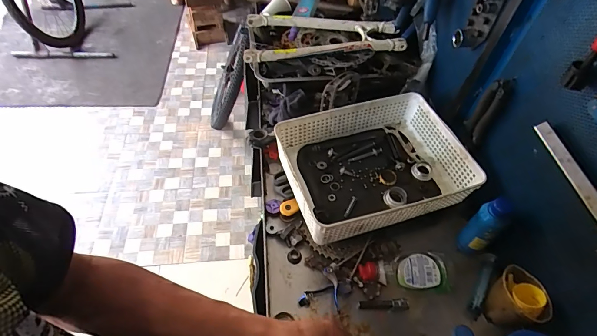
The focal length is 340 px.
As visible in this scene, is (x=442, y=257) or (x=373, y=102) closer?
(x=442, y=257)

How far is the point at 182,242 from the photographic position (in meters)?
1.528

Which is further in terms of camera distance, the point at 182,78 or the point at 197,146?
the point at 182,78

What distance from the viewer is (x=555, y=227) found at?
496 millimetres

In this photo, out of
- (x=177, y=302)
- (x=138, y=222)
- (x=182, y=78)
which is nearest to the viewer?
(x=177, y=302)

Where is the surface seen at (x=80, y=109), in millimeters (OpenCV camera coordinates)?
(-1255, -338, 1933)

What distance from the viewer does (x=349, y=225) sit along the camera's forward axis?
0.542 metres

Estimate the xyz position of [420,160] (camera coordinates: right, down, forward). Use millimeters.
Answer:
(250, -16, 688)

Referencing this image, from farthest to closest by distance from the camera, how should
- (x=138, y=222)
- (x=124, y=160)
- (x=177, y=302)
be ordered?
(x=124, y=160) > (x=138, y=222) > (x=177, y=302)

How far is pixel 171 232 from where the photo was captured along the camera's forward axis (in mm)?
1549

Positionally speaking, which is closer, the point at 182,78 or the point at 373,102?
the point at 373,102

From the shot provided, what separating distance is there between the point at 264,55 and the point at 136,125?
1440mm

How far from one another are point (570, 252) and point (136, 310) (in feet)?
1.876

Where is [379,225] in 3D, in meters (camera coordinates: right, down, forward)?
(0.142, 0.100, 0.586)

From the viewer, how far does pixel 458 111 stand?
26.63 inches

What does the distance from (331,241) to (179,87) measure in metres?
1.828

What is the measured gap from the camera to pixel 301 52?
0.788 meters

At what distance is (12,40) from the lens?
2175mm

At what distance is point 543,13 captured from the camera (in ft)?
1.624

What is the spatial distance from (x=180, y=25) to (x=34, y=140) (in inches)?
48.53

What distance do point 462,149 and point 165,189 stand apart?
143.2 centimetres

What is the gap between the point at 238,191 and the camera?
1695mm

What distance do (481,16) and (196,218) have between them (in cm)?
137.5
